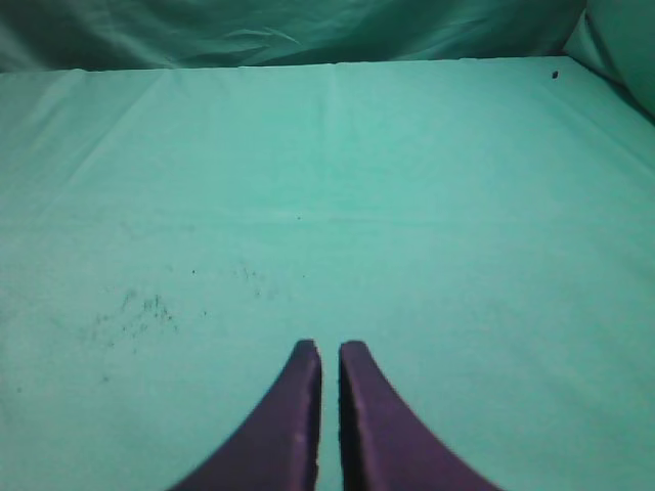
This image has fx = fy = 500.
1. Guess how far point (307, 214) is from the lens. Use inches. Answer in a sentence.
Point (307, 214) appears at a camera distance of 16.2 inches.
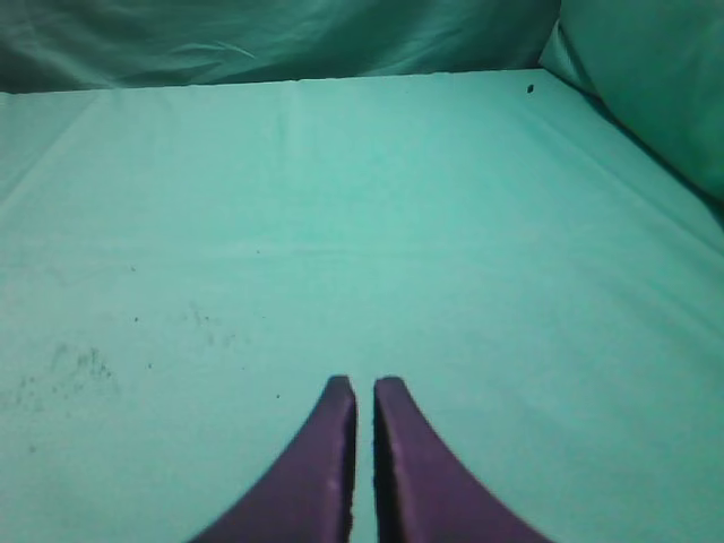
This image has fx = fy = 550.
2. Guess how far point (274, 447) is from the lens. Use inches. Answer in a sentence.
Point (274, 447) appears at a camera distance of 10.8 inches.
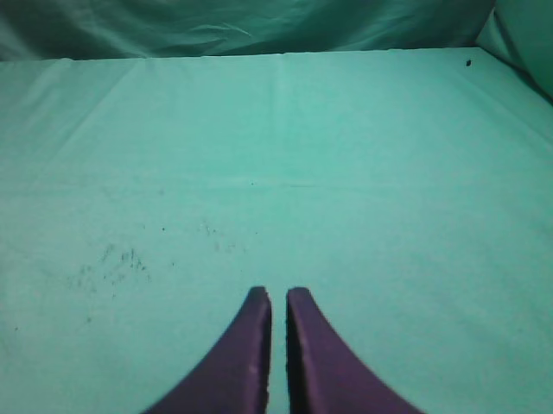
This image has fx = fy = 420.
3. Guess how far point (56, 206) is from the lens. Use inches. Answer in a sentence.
Point (56, 206) appears at a camera distance of 15.7 inches.
